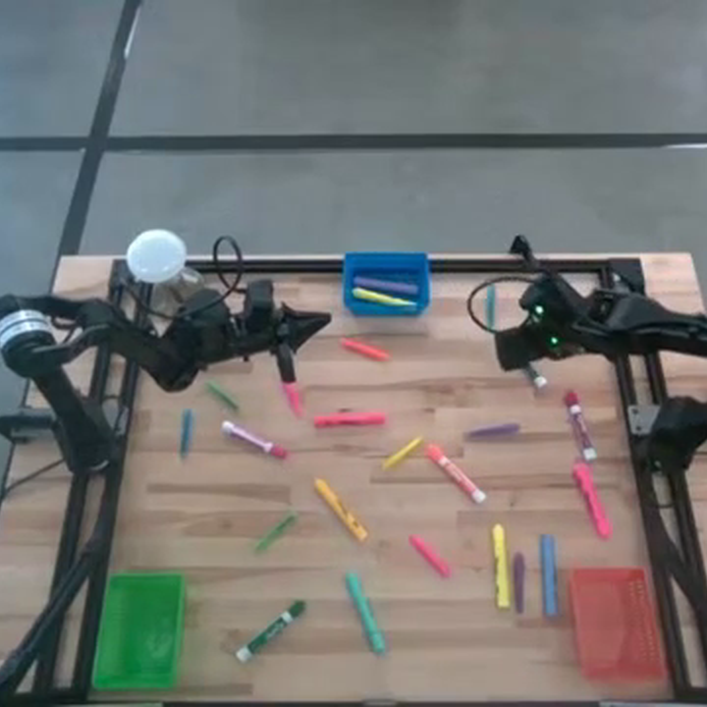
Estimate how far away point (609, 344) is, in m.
0.803
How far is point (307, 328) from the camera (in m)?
0.978
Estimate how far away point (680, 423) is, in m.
0.890
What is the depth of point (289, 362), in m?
0.903
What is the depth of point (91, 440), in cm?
91.9
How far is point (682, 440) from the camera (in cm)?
89.3
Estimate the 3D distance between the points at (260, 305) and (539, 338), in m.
0.428
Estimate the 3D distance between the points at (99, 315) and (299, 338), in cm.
31.6
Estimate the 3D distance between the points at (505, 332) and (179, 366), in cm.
48.7
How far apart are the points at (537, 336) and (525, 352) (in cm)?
4.4
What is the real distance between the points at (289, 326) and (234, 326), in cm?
8.4
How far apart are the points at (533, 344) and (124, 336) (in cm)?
59.0
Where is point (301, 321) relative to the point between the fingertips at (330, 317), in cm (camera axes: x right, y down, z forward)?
-4.5, 0.7, -2.2
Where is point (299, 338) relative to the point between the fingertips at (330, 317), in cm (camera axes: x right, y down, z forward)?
-4.9, 3.4, -1.1
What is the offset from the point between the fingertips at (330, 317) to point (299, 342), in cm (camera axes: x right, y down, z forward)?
-4.9, 4.1, -0.9
